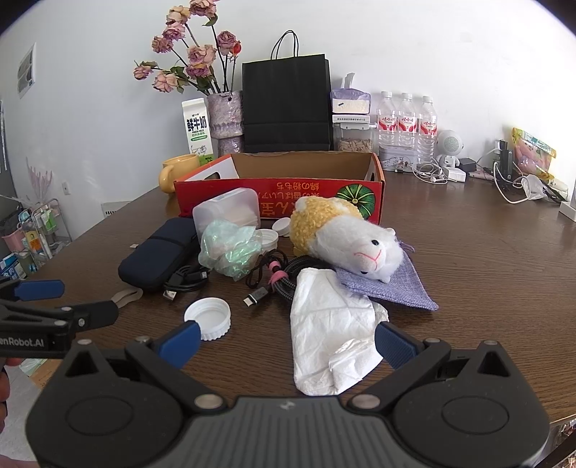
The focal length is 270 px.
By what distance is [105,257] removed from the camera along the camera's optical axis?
351 millimetres

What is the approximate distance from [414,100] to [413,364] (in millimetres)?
808

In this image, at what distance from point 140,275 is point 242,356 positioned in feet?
0.496

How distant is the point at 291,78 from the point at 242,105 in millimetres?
171

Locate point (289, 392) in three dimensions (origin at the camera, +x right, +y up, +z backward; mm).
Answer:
(1, -91, -170)

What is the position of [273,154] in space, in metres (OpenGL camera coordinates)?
(-0.034, 0.230, -0.553)

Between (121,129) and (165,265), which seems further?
(121,129)

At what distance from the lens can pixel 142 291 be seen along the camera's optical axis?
269 millimetres

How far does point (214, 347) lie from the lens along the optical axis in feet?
0.676

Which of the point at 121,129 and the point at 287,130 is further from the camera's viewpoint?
the point at 121,129

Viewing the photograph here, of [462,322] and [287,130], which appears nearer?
[462,322]

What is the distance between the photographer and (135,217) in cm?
48.3

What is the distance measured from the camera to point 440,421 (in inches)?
1.71

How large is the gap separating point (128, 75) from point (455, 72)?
3.984 ft

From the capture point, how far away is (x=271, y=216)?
15.35 inches

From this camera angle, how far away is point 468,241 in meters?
0.325

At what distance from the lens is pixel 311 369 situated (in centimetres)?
17.0

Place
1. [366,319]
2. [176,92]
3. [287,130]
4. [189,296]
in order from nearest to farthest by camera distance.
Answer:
[366,319] < [189,296] < [287,130] < [176,92]

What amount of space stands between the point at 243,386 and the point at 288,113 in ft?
2.285

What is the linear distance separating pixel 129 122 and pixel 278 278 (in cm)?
111.2

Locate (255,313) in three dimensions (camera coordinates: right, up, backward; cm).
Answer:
(-3.0, -4.8, -23.9)

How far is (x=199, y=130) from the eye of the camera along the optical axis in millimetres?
697

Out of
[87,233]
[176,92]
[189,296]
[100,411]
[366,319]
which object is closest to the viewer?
[100,411]
